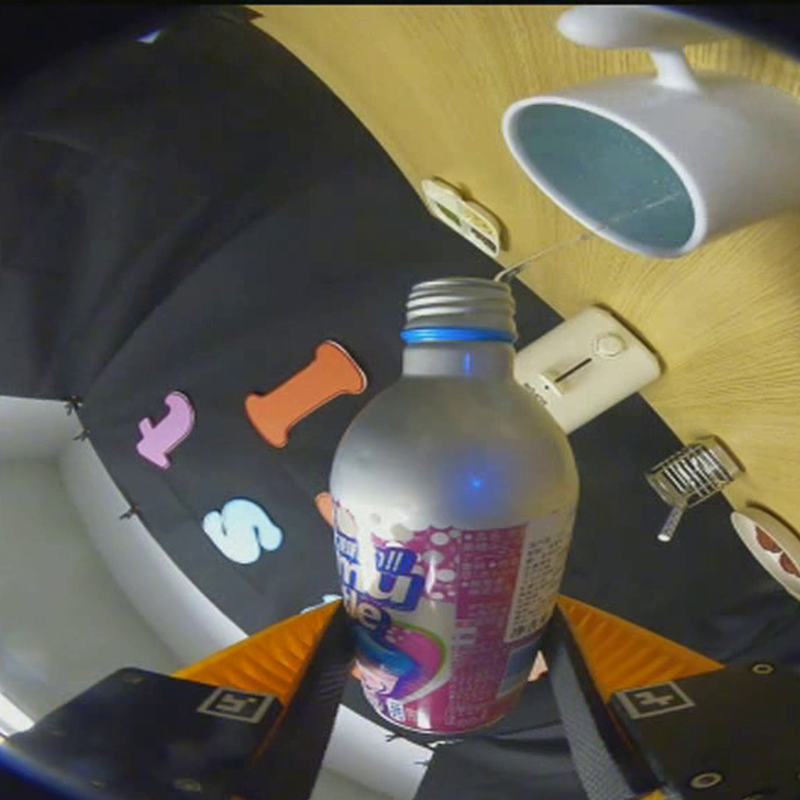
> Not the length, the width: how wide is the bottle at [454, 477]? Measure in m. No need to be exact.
roughly 0.06 metres
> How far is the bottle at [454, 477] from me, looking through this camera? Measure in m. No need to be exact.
Somewhere near 0.09 metres.
